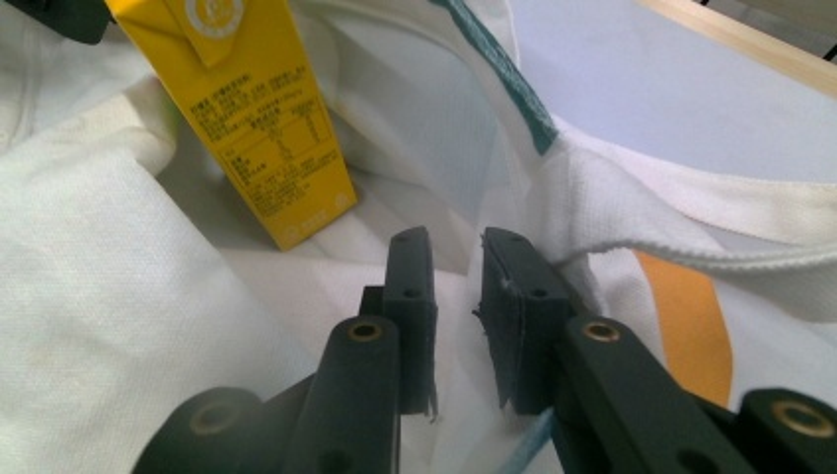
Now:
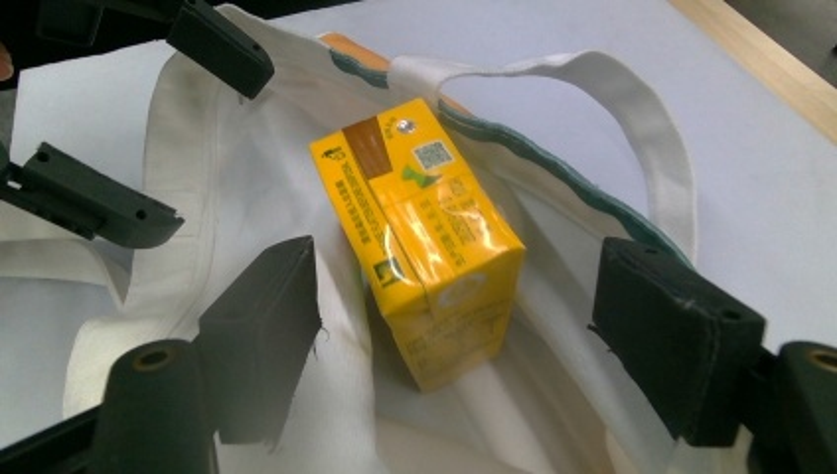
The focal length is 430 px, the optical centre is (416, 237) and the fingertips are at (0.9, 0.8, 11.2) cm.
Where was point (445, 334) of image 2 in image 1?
[247, 117]
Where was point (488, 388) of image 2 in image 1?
[351, 233]
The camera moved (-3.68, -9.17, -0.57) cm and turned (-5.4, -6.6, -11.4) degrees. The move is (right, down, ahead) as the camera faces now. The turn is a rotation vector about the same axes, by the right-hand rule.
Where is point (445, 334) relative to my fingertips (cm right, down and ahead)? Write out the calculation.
Match in image 1: (247, 117)
Lens distortion: small
With the camera's turn undone = (247, 117) rotated by (5.4, 6.6, 11.4) degrees = (328, 51)
Shift in y = 51 − 334 = -283 px
Pixels from centre = 51 − 237 = -186 px
Depth = (focal length × move down − pixels from centre × move ahead) ÷ shift = (430 × (-9.17) − (-186) × (-0.57)) ÷ (-283) = (-3943.1 − 106.02) ÷ (-283) = -4049.12 ÷ (-283) = 14.3 cm
Right of the camera = (x − centre x) × depth ÷ focal length = (445 − 416) × 14.3 ÷ 430 = 1.0 cm
Down from the camera = (y − centre y) × depth ÷ focal length = (334 − 237) × 14.3 ÷ 430 = 3.2 cm
From the fingertips = (right, down, depth) − fingertips = (1.0, 3.2, 14.3) − (0.9, 0.8, 11.2) = (0.1, 2.4, 3.1) cm
If I closed now, would that point be between the fingertips? no
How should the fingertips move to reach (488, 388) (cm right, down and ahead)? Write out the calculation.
Match in image 1: (351, 233)
Lens distortion: small
With the camera's turn undone = (351, 233) rotated by (5.4, 6.6, 11.4) degrees = (407, 185)
Shift in y = 185 − 388 = -203 px
Pixels from centre = 185 − 237 = -52 px
Depth = (focal length × move down − pixels from centre × move ahead) ÷ shift = (430 × (-9.17) − (-52) × (-0.57)) ÷ (-203) = (-3943.1 − 29.64) ÷ (-203) = -3972.74 ÷ (-203) = 19.6 cm
Right of the camera = (x − centre x) × depth ÷ focal length = (488 − 416) × 19.6 ÷ 430 = 3.3 cm
Down from the camera = (y − centre y) × depth ÷ focal length = (388 − 237) × 19.6 ÷ 430 = 6.9 cm
From the fingertips = (right, down, depth) − fingertips = (3.3, 6.9, 19.6) − (0.9, 0.8, 11.2) = (2.4, 6.1, 8.4) cm
If I closed now, would that point be between the fingertips? no
